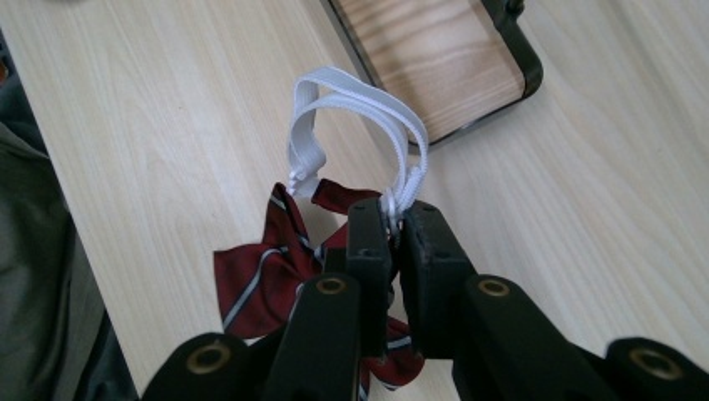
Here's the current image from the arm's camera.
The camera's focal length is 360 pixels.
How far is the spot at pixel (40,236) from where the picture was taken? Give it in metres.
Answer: 0.309 metres
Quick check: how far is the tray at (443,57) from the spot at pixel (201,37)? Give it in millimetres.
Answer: 175 millimetres
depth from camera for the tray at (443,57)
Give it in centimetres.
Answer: 24.5 centimetres
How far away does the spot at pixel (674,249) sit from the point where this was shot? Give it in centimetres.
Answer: 23.7 centimetres
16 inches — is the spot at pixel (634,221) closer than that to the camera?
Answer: Yes
